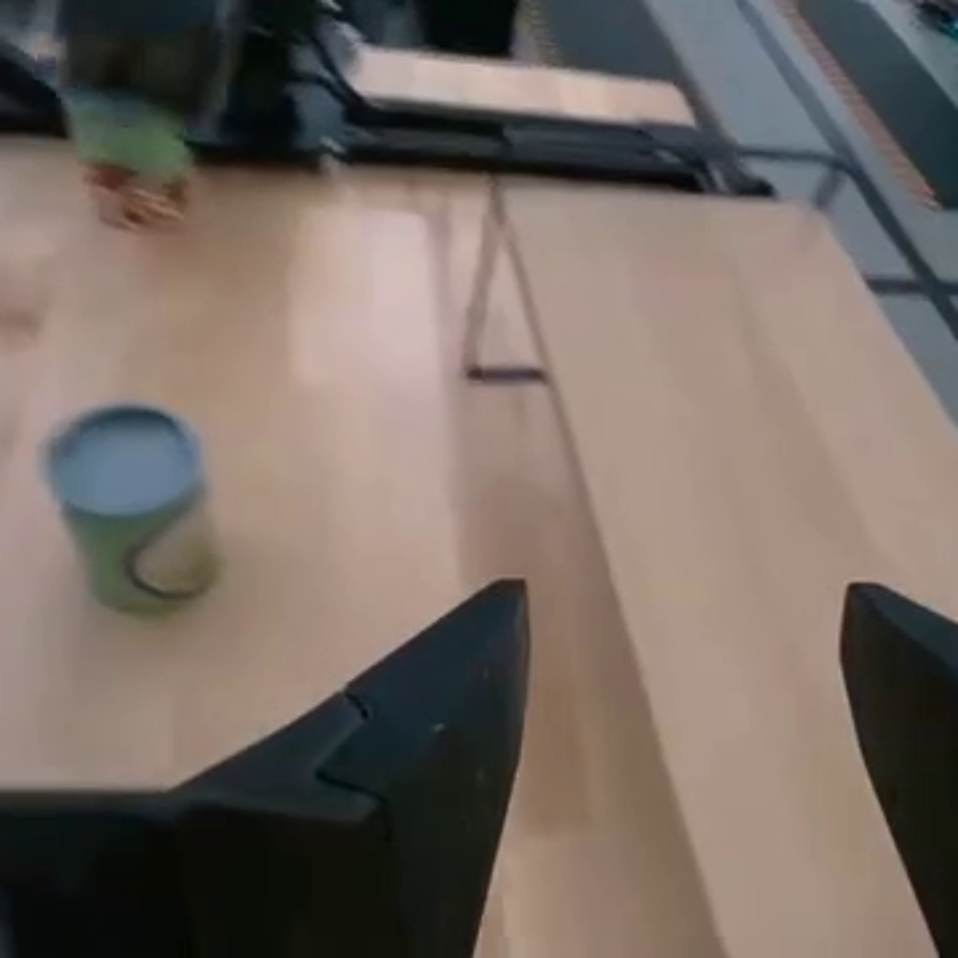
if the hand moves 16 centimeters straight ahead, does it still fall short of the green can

Yes

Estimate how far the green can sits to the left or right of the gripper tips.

Left by 22.3 centimeters

